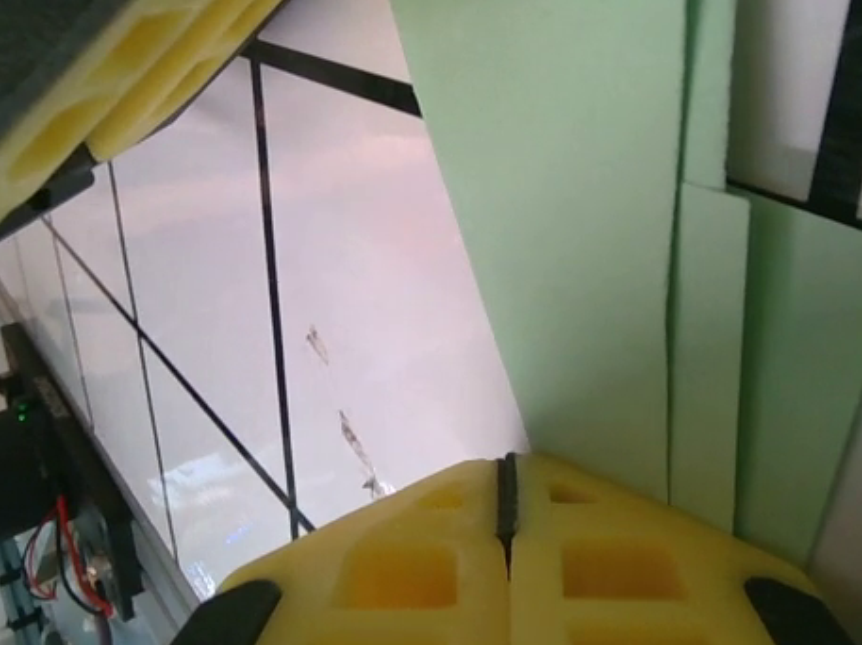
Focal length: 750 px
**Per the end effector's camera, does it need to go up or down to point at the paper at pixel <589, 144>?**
Up

